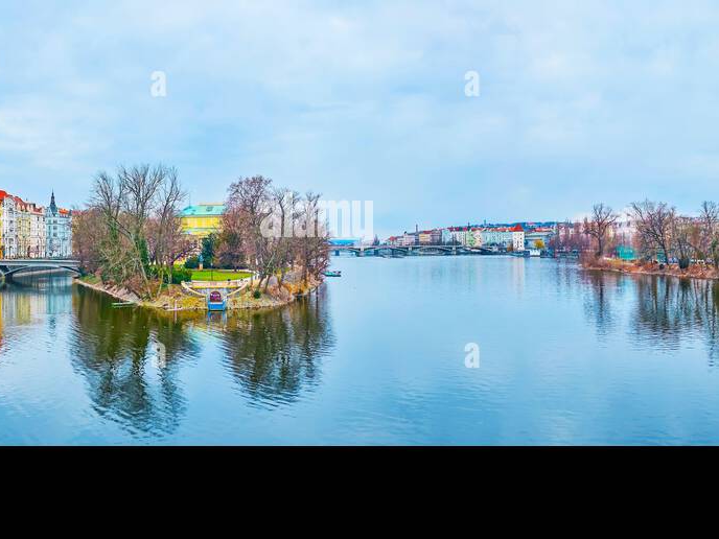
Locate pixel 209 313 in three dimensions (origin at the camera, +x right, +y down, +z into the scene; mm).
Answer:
(-11287, 3303, 49138)

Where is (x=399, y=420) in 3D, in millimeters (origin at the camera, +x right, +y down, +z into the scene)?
(1213, 4783, 21301)

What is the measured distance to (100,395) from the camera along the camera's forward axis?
2460cm

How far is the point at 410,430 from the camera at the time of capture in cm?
2019

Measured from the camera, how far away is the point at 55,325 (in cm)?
4437

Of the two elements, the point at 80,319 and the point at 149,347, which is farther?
the point at 80,319

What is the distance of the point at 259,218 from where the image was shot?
59.8m

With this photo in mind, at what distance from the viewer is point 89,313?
2000 inches

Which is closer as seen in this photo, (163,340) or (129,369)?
(129,369)

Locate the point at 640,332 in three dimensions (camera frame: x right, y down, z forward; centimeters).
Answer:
(1633, 371, 4040)

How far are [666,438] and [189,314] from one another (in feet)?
118

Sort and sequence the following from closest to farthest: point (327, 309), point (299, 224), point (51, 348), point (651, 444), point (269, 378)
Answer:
1. point (651, 444)
2. point (269, 378)
3. point (51, 348)
4. point (327, 309)
5. point (299, 224)

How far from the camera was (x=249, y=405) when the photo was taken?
75.6 ft

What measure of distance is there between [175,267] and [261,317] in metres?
26.1

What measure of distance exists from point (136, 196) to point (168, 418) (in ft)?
121

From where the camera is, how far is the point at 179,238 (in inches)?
2881

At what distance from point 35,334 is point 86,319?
307 inches

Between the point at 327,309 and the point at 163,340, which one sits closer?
the point at 163,340

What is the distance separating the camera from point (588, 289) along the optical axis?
2835 inches

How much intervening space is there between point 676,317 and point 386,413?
1316 inches

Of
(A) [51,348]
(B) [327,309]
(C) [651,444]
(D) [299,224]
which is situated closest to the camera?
(C) [651,444]

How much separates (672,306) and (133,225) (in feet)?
148

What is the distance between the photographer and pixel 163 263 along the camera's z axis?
66.0 metres
